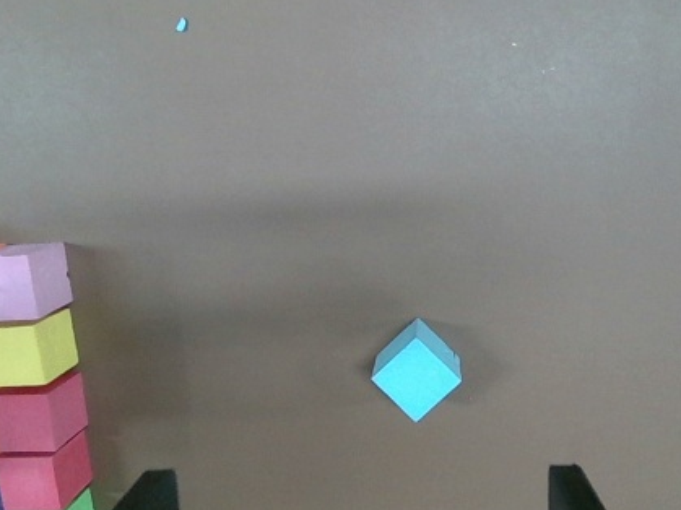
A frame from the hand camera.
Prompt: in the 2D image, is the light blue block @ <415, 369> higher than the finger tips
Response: Yes.

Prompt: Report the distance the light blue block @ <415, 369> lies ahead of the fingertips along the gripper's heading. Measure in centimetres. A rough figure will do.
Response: The approach depth from the fingertips to the light blue block @ <415, 369> is about 39 centimetres.

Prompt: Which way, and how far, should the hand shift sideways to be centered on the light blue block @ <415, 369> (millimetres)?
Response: The lateral offset of the light blue block @ <415, 369> from the gripper fingertips is 22 millimetres right.

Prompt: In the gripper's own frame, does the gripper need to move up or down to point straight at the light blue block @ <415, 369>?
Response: To aim directly at the light blue block @ <415, 369>, the end effector must shift, in its own frame, down.

